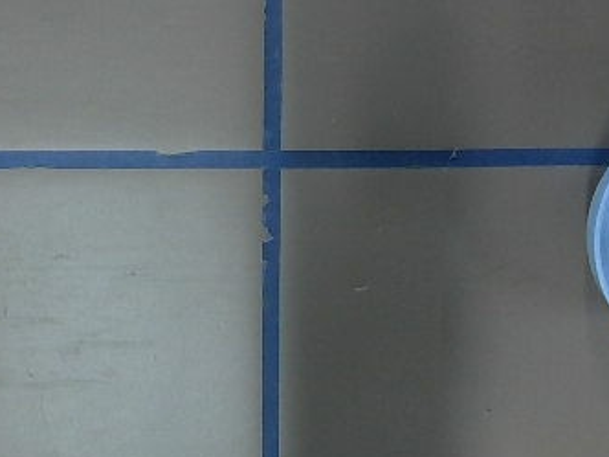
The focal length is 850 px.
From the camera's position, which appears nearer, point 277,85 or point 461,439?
point 277,85

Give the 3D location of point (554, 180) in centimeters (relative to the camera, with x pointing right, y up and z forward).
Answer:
(14.0, 2.7, 48.8)

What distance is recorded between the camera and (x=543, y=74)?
47.9cm

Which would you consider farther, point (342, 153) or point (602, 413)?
point (602, 413)

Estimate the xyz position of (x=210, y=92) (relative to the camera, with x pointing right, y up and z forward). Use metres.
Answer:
(-0.052, 0.075, 0.467)

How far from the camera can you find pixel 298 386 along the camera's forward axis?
0.49 meters

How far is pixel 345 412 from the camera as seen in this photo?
0.50m

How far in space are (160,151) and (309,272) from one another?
0.354 ft

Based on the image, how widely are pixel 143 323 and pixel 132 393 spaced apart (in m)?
0.04

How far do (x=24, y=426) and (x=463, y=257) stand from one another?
272 millimetres

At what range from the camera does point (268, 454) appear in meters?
0.50

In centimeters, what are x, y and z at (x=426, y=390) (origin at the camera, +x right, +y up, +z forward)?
(7.0, -9.4, 49.9)

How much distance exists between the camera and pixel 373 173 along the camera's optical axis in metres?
0.48

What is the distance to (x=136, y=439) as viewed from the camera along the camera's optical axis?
492mm

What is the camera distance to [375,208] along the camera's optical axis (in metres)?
0.48

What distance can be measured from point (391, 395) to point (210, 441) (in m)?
0.11

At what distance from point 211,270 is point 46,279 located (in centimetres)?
9.4

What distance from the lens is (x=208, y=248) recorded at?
47.8 cm

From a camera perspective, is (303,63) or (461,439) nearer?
(303,63)

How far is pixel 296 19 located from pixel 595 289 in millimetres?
228

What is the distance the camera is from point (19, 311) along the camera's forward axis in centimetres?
47.7
